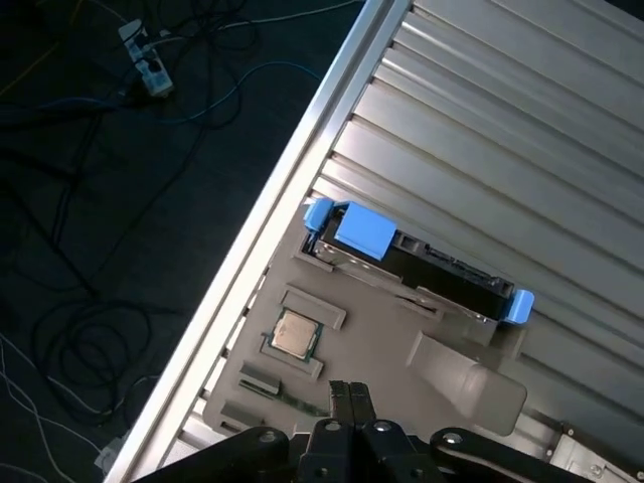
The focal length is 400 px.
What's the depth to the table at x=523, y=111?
14.4 inches
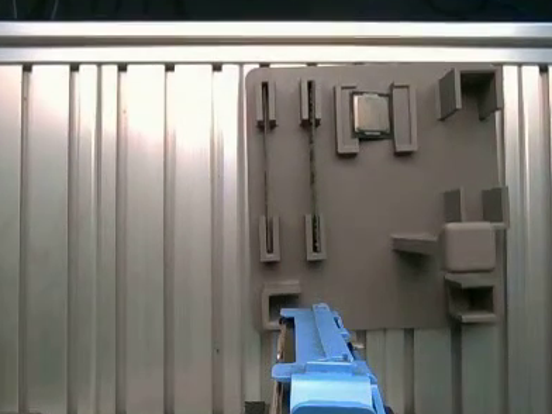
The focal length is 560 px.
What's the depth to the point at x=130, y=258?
18.2 inches
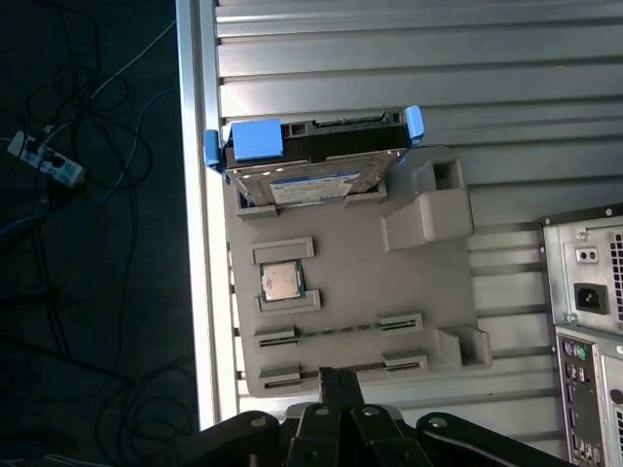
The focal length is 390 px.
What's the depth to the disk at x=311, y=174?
9.3 inches
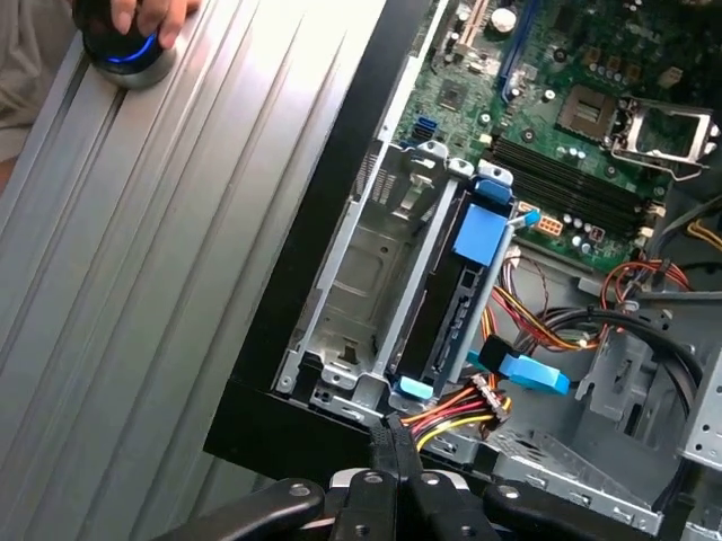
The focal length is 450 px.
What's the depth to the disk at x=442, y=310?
8.8 inches
